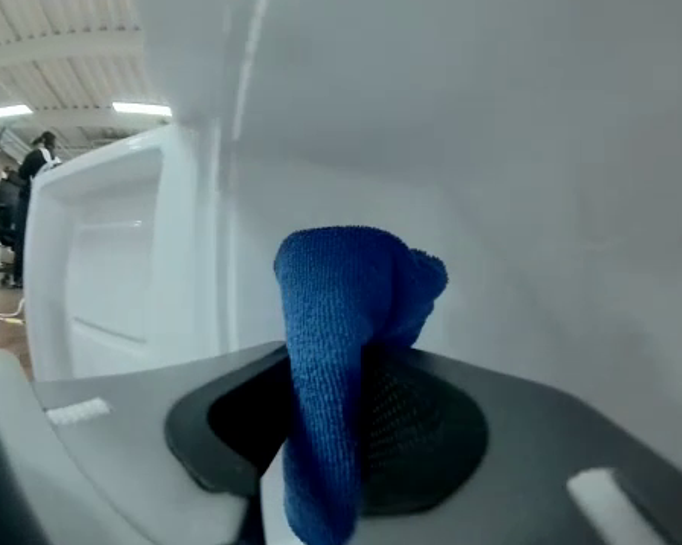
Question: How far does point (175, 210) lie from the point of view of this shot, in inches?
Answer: 5 inches

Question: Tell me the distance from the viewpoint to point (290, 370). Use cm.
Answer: 9 centimeters

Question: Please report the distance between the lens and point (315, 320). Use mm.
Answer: 86 millimeters

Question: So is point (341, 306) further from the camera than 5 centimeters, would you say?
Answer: Yes

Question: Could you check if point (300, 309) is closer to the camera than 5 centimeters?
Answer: No

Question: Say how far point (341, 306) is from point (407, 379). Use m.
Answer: 0.03 meters

